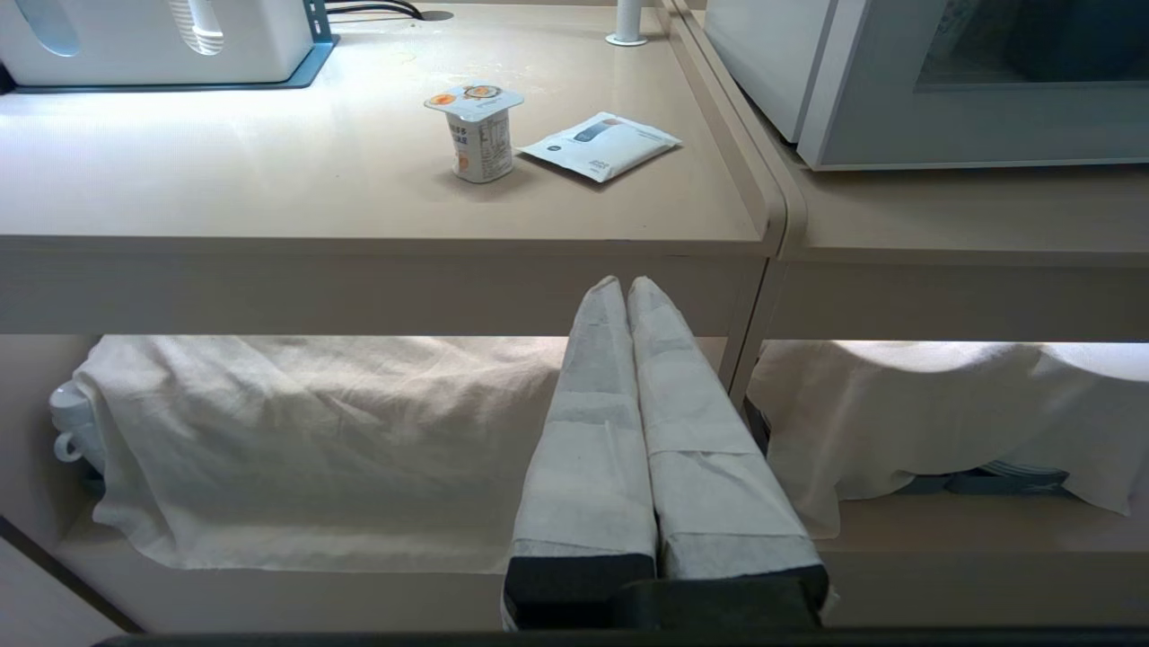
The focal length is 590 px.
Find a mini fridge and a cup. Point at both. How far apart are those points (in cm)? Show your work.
Mini fridge: at (899, 81), depth ≈ 44.8 cm
Cup: at (477, 135), depth ≈ 45.5 cm
Offset across the image ≈ 32.9 cm
Depth offset = 45.5 − 44.8 = 0.7 cm
Straight-line distance = √(offset across the image² + depth offset²) = √(32.9² + 0.7²) = 32.9 cm
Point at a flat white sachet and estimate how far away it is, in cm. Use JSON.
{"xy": [600, 143], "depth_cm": 53.2}
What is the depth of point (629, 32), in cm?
77.3
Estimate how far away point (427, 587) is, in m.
0.80
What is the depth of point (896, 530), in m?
0.81
